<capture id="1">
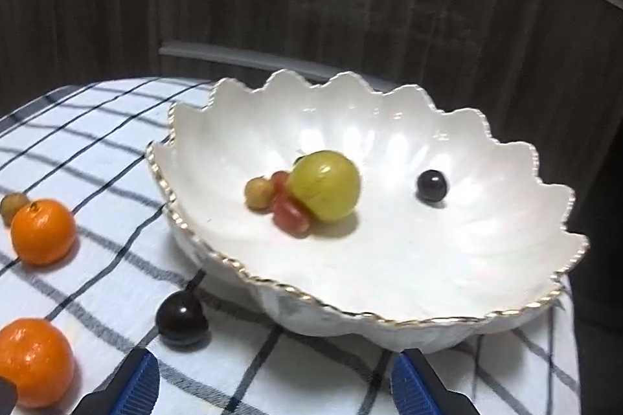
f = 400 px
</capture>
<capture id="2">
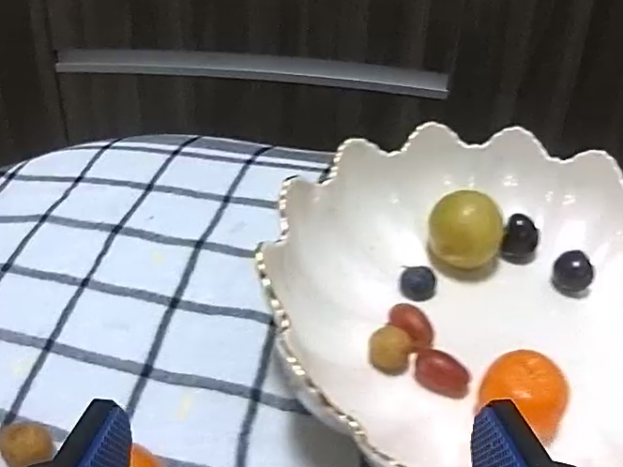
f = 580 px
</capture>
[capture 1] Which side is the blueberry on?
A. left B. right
A

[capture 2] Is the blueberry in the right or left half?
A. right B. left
A

